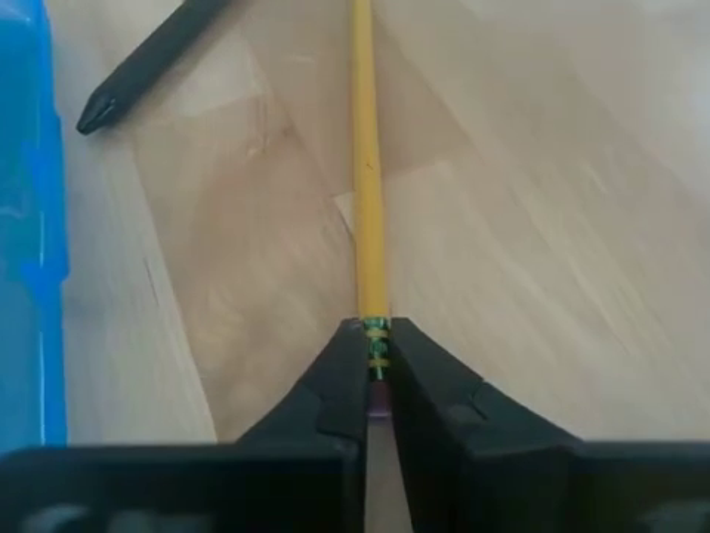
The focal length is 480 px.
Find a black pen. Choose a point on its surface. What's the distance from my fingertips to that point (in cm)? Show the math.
Where the fingertips would meet: pixel (387, 348), depth ≈ 10.9 cm
Black pen: pixel (119, 94), depth ≈ 14.6 cm
Forward = object depth - fingertip depth = 14.6 - 10.9 = 3.7 cm
Right of the fingertips ≈ -7.9 cm
Down from the fingertips ≈ -7.1 cm
Straight-line distance = sqrt(forward^2 + right^2 + down^2) = sqrt(3.7^2 + (-7.9)^2 + (-7.1)^2) = 11.2 cm
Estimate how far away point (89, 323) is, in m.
0.110
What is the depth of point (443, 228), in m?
0.123
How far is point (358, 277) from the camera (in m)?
0.112
